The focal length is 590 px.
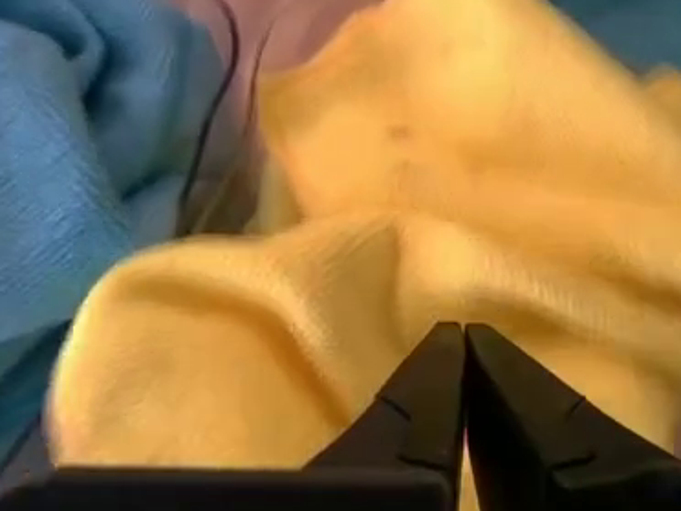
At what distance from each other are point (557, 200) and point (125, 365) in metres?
0.101

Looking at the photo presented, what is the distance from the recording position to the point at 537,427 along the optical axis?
2.55 inches

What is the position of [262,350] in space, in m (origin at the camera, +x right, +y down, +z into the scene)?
(-0.016, 0.020, 0.131)

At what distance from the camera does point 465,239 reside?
0.126 meters

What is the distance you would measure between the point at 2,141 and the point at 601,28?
0.870 ft

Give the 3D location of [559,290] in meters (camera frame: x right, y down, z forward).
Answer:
(0.045, 0.007, 0.119)

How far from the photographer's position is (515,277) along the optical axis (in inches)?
4.70

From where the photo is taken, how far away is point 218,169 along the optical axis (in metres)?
0.280

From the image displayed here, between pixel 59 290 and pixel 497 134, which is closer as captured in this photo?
pixel 497 134

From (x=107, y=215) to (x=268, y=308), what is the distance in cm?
7.5

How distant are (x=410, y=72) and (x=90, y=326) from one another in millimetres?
99

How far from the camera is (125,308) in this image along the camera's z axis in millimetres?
134

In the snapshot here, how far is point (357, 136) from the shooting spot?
6.21 inches

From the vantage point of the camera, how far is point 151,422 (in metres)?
0.129

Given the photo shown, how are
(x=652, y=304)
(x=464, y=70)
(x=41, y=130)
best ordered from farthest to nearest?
(x=41, y=130) → (x=464, y=70) → (x=652, y=304)

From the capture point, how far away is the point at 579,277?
12.2 cm

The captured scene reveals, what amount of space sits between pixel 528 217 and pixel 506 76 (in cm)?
3.6

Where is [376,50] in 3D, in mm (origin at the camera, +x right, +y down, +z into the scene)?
(10, -57, 164)

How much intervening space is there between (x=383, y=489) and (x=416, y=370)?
4.8 cm

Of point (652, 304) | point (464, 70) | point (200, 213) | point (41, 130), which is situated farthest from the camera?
point (200, 213)

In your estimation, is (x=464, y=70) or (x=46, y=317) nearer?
(x=464, y=70)

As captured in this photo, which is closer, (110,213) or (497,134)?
(497,134)

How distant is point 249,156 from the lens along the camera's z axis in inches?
11.03
